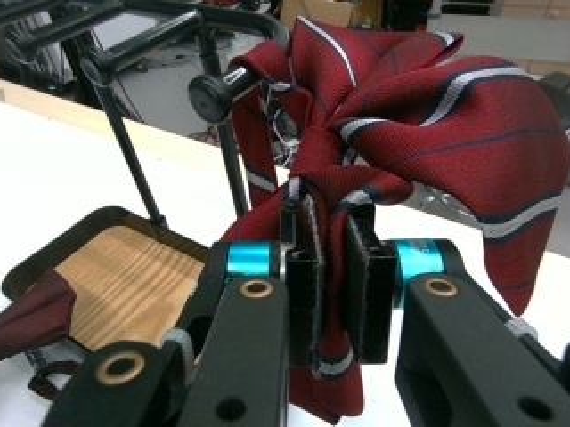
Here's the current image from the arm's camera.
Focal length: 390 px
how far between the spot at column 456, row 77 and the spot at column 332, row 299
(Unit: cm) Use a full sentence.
The spot at column 456, row 77 and the spot at column 332, row 299 are 5.8 cm apart.
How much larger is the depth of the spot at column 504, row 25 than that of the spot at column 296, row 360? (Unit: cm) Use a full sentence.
Behind the spot at column 296, row 360, at a greater camera distance, sits the spot at column 504, row 25, by 134.9 cm.
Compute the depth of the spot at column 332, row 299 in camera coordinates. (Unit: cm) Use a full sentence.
The camera sees the spot at column 332, row 299 at a depth of 9.2 cm.
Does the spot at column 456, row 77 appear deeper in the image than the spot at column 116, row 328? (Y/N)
N.
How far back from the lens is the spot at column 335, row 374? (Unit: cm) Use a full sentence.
Looking through the camera, the spot at column 335, row 374 is about 9.7 cm away.
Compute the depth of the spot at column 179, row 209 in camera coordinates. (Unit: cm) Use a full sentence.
The camera's distance to the spot at column 179, row 209 comes out to 35.0 cm.
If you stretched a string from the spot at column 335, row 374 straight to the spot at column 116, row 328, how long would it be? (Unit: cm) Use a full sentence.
The distance of the spot at column 335, row 374 from the spot at column 116, row 328 is about 19.8 cm.
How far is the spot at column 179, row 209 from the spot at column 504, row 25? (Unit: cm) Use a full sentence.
The spot at column 179, row 209 and the spot at column 504, row 25 sit about 158.0 cm from each other.
